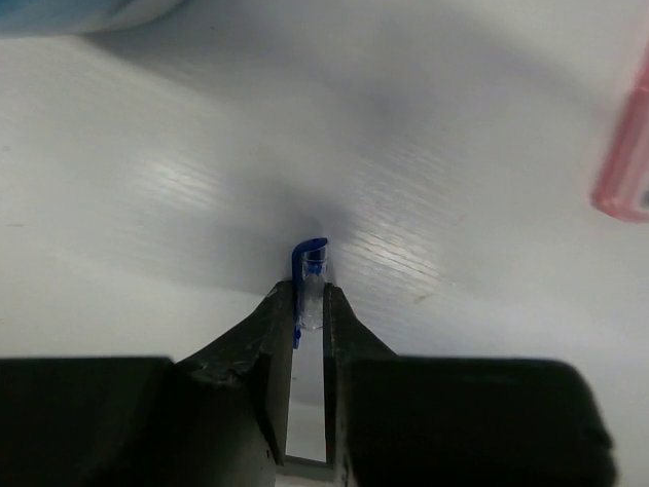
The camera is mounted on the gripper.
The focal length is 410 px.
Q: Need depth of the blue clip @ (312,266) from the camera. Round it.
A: Seen from the camera, the blue clip @ (312,266) lies at a depth of 14 centimeters.
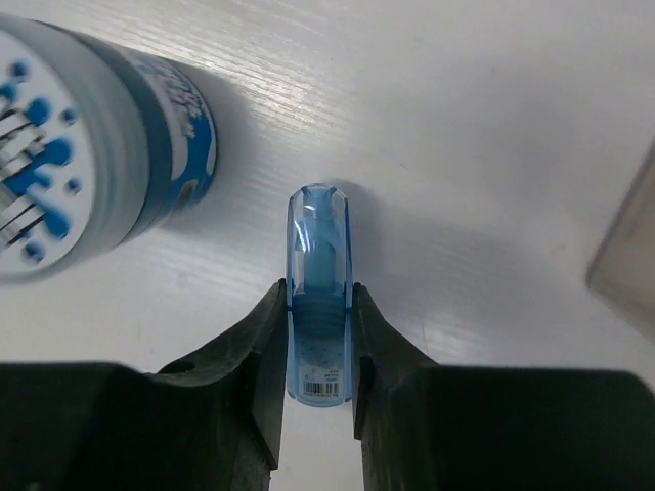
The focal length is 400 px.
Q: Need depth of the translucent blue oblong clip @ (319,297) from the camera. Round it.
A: Seen from the camera, the translucent blue oblong clip @ (319,297) lies at a depth of 14 centimeters.
